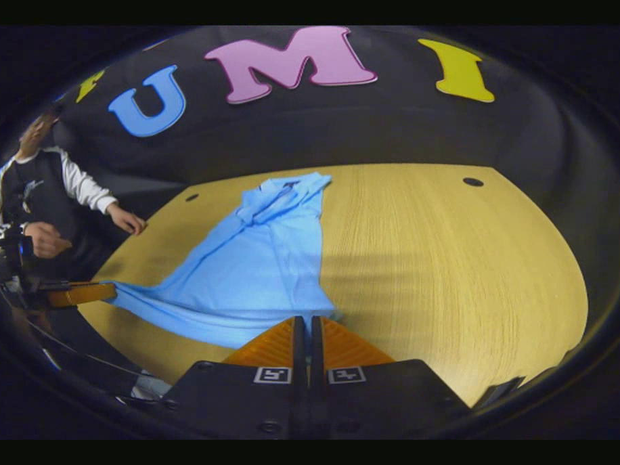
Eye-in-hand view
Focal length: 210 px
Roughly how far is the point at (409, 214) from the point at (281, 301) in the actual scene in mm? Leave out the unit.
285

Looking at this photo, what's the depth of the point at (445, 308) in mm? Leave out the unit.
193

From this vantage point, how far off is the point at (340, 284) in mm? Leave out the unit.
269

